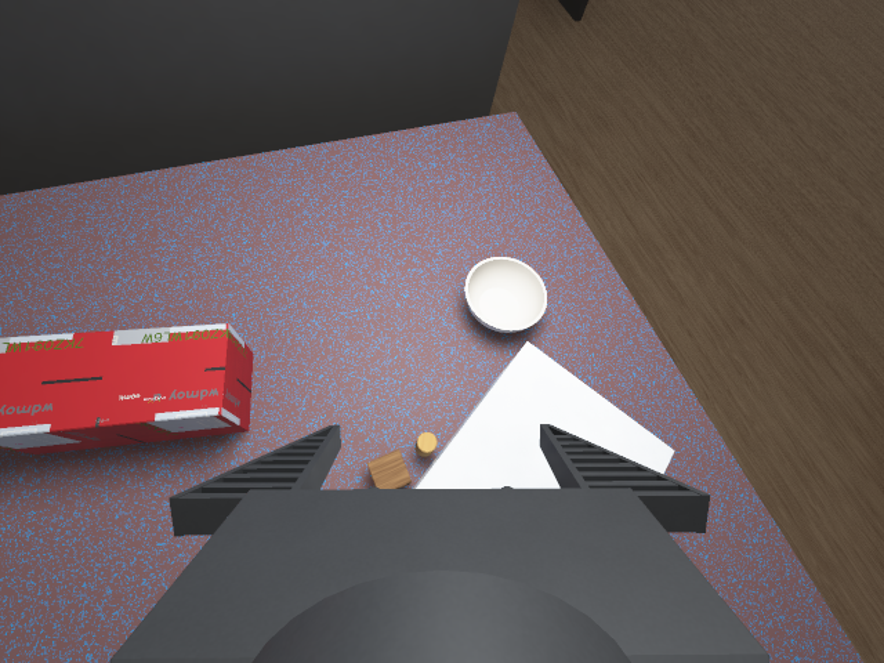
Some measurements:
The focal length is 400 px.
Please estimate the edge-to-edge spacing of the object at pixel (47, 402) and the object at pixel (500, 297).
about 20 cm
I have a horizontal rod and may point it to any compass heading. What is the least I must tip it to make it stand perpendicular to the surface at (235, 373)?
about 0°
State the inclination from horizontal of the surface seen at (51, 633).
about 0°
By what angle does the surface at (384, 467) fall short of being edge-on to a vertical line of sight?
about 90°
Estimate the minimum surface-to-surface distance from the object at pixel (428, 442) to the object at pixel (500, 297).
about 11 cm
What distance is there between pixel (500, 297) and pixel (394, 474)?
about 21 cm
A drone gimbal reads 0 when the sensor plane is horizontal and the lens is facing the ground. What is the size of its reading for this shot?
about 25°
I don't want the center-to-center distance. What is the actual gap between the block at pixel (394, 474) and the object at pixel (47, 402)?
about 10 cm
